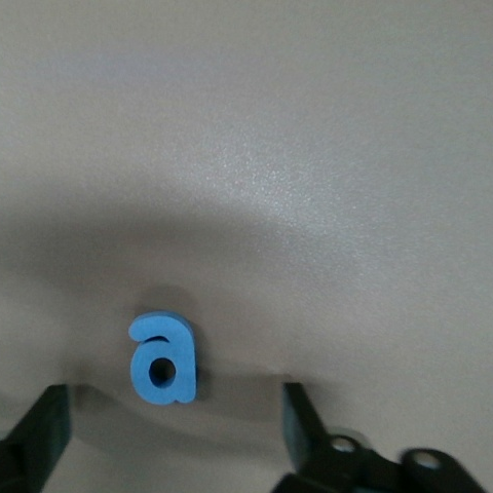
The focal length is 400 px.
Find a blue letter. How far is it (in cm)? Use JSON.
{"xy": [164, 334], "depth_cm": 13.7}
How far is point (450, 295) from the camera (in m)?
0.14
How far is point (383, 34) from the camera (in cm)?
13.7
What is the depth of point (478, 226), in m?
0.14
